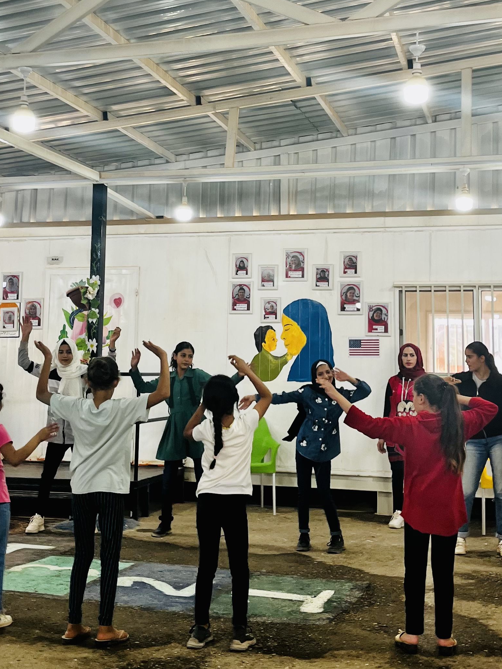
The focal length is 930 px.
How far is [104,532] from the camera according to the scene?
16.5 feet

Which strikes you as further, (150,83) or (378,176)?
(378,176)

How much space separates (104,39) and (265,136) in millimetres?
4326

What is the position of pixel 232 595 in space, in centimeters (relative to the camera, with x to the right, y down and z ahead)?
(-10, 140, 516)

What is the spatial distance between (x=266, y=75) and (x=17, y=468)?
535 centimetres

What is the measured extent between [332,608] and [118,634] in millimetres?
1493

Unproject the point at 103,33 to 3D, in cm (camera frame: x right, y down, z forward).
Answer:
(-125, -254, 763)

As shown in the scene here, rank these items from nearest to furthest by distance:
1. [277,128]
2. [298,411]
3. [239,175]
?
[298,411], [239,175], [277,128]

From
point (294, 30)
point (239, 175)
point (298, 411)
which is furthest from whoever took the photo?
point (239, 175)

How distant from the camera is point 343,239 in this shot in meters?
10.8

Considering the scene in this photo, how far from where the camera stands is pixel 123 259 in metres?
11.6

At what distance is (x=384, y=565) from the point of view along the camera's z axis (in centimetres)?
745

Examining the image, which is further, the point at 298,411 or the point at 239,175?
the point at 239,175

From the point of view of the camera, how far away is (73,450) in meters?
4.96

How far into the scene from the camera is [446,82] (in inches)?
405

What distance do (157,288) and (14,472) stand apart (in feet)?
8.99

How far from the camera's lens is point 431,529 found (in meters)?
4.87

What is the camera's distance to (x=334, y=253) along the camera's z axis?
35.4 feet

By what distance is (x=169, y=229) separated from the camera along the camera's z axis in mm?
11362

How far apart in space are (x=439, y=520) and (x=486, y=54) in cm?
617

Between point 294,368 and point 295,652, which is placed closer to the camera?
point 295,652

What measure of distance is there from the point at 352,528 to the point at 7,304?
214 inches

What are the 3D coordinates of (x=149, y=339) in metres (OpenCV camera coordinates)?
(-1.27, 0.06, 11.62)
